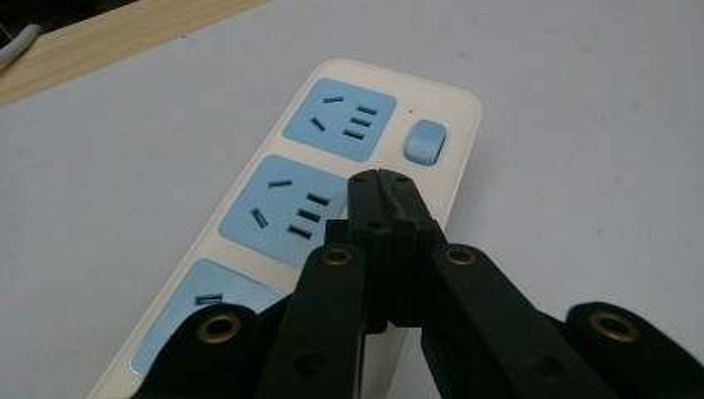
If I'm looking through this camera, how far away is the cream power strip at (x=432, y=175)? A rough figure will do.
12 cm
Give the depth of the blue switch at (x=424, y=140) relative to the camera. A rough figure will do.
13 cm
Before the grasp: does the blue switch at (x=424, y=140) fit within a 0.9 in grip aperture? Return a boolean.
true
